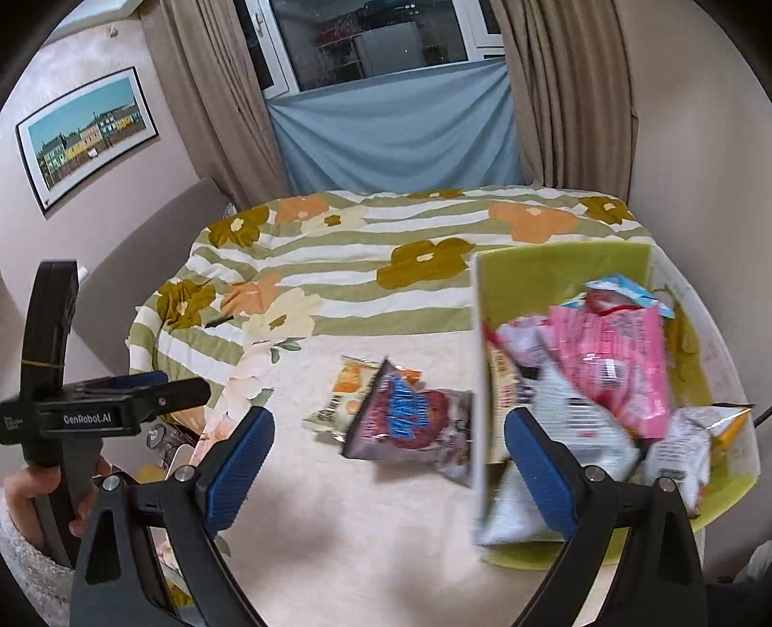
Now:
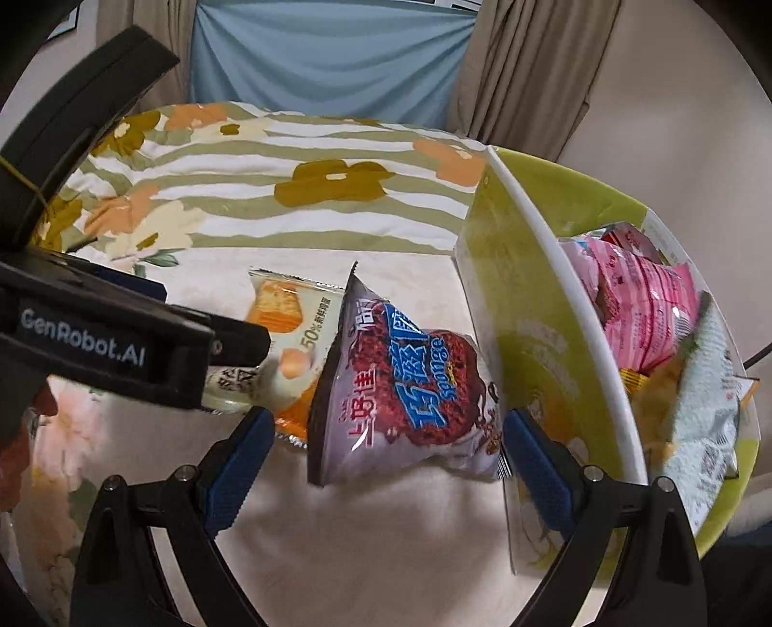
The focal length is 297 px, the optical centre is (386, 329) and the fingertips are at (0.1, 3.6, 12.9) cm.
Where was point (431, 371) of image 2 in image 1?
[415, 412]
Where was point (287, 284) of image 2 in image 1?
[356, 366]
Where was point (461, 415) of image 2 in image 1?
[426, 435]
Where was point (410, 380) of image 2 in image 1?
[399, 415]
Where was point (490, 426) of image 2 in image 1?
[451, 444]
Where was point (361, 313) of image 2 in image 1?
[382, 382]
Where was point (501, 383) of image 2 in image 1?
[485, 419]
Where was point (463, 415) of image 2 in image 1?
[427, 435]
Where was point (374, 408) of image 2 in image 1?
[375, 426]
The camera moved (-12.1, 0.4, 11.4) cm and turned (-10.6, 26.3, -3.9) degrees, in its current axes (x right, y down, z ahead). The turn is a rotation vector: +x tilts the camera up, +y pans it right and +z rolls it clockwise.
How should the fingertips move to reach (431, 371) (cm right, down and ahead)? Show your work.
Same point in image 1: (415, 412)
Lens distortion: small
With the camera's turn undone = (415, 412) rotated by (10.6, -26.3, 3.9) degrees = (271, 355)
Parallax in x = 271 − 431 = -160 px
Pixels from centre = 271 − 386 = -115 px
Depth = (focal length × move right − pixels from centre × move ahead) / parallax = (297 × (-12.1) − (-115) × 11.4) / (-160) = (-3593.7 − (-1311)) / (-160) = -2282.7 / (-160) = 14.3 cm
Right of the camera = (x − centre x) × depth / focal length = (431 − 386) × 14.3 / 297 = 2.2 cm
Down from the camera = (y − centre y) × depth / focal length = (371 − 329) × 14.3 / 297 = 2.0 cm
From the fingertips = (right, down, depth) − fingertips = (2.2, 2.0, 14.3) − (0.1, 3.6, 12.9) = (2.1, -1.6, 1.4) cm
If I closed now, would that point be between the fingertips? no
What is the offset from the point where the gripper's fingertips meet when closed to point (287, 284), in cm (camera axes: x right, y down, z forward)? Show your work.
Same point in image 1: (356, 366)
Lens distortion: small
With the camera's turn undone = (356, 366) rotated by (10.6, -26.3, 3.9) degrees = (199, 304)
Parallax in x = 199 − 287 = -88 px
Pixels from centre = 199 − 386 = -187 px
Depth = (focal length × move right − pixels from centre × move ahead) / parallax = (297 × (-12.1) − (-187) × 11.4) / (-88) = (-3593.7 − (-2131.8)) / (-88) = -1461.9 / (-88) = 16.6 cm
Right of the camera ≈ -5.8 cm
Down from the camera ≈ -2.6 cm
From the fingertips = (right, down, depth) − fingertips = (-5.8, -2.6, 16.6) − (0.1, 3.6, 12.9) = (-5.9, -6.2, 3.7) cm
If I closed now, would that point be between the fingertips? no
